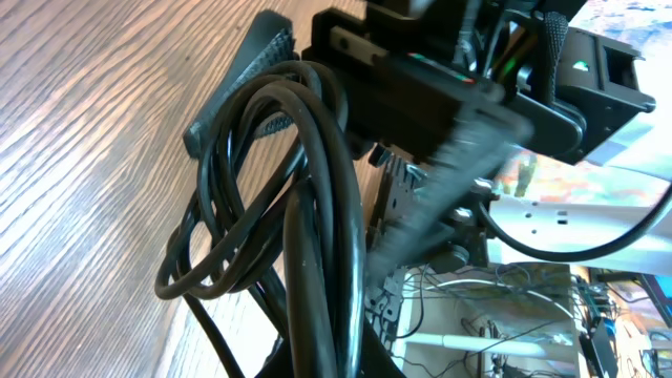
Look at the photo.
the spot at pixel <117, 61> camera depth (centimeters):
30.5
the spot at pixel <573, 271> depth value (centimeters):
124.1
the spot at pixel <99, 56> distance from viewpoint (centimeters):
29.6
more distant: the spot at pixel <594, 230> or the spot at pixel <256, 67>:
spot at pixel <594, 230>
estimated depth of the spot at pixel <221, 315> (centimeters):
32.4
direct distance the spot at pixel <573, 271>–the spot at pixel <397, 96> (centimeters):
141.4
